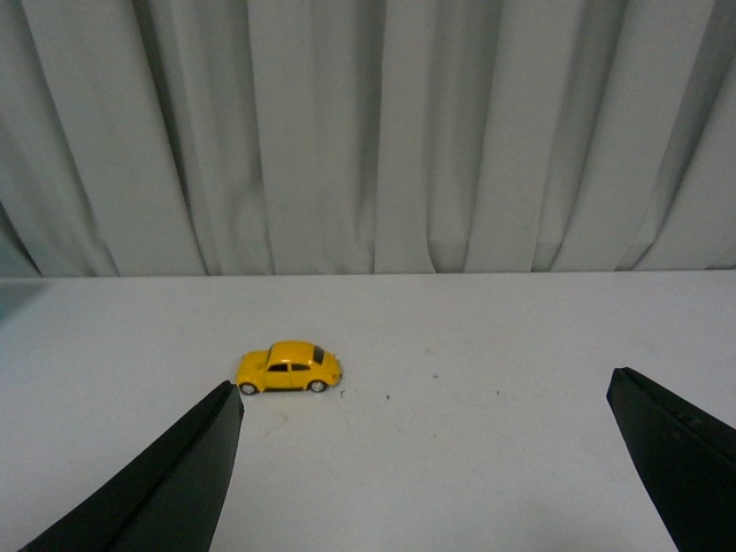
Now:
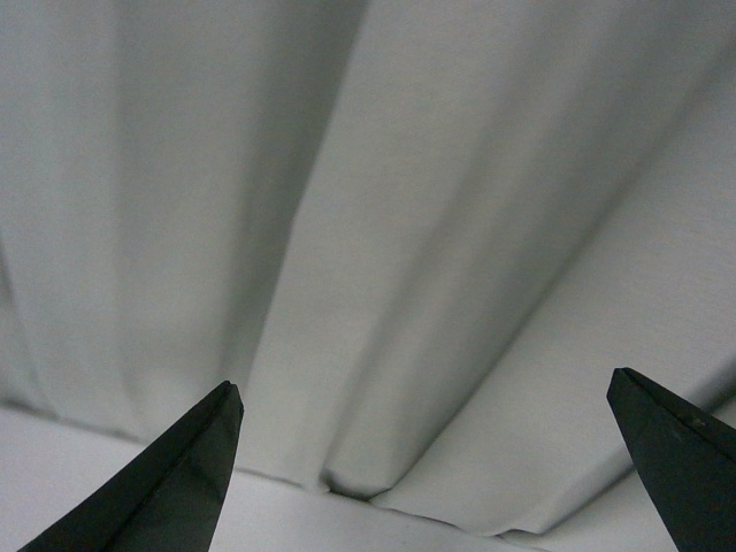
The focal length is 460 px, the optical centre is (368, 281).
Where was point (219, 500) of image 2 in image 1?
on the gripper
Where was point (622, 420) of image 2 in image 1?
on the gripper
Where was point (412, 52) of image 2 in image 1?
out of view
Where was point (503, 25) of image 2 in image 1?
out of view
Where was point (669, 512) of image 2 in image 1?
on the gripper
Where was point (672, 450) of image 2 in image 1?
on the gripper
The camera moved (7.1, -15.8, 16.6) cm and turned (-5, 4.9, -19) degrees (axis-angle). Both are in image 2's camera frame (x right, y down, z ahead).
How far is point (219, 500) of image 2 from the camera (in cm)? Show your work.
In image 1: it moves with the camera, so can't triangulate
Depth ~ 9.1 cm
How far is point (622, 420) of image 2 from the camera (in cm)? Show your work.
In image 1: it moves with the camera, so can't triangulate
Depth ~ 9.5 cm
